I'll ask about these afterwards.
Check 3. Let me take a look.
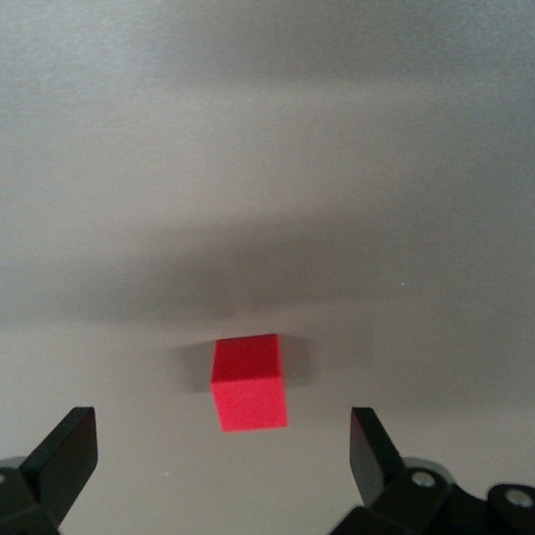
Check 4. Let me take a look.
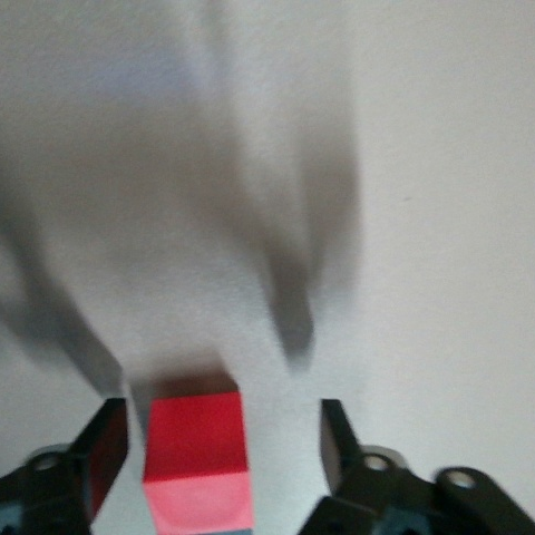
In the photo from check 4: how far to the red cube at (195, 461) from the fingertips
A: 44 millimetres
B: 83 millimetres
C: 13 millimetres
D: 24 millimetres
D: 24 millimetres
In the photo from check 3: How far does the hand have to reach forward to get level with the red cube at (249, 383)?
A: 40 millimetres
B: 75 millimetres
A: 40 millimetres
